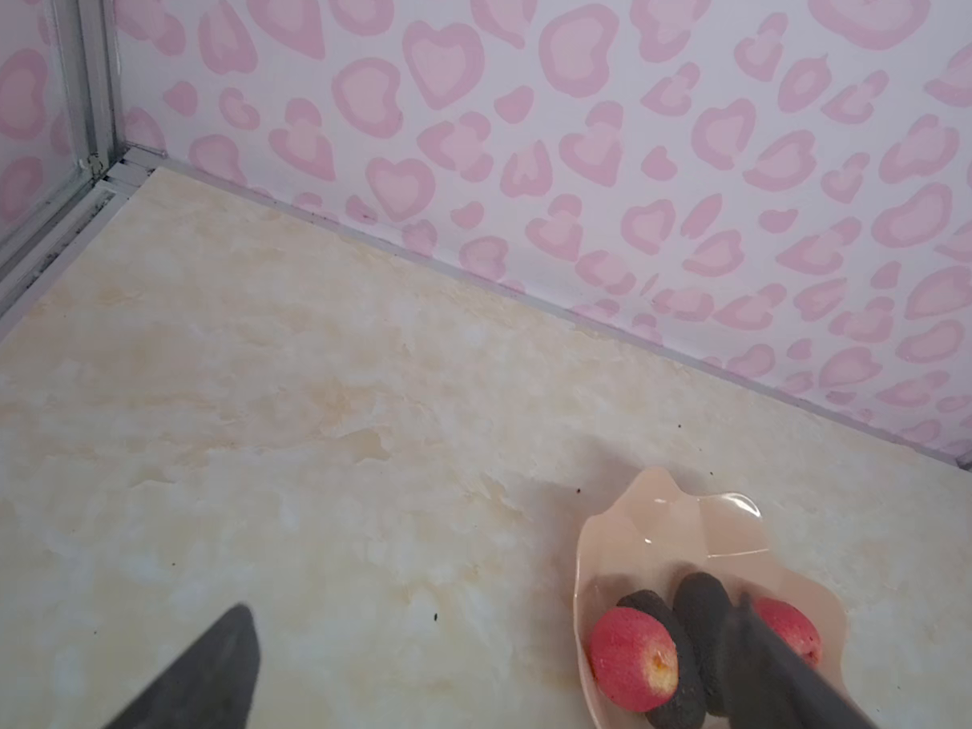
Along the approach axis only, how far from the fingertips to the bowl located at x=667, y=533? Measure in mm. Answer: 275 mm
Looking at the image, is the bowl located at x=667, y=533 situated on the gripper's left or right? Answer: Right
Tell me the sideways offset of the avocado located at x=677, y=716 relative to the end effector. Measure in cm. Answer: Right 12.8 cm
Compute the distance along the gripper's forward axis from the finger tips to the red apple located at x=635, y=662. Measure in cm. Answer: 14.3 cm
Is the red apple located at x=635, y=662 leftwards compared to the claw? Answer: No
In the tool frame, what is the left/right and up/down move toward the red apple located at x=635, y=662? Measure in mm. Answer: Right 92 mm and down 224 mm
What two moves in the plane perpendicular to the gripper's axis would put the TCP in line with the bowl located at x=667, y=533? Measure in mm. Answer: Right 159 mm and down 263 mm
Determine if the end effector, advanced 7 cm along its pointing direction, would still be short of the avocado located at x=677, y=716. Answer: Yes
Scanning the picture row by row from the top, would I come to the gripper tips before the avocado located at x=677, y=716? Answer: Yes
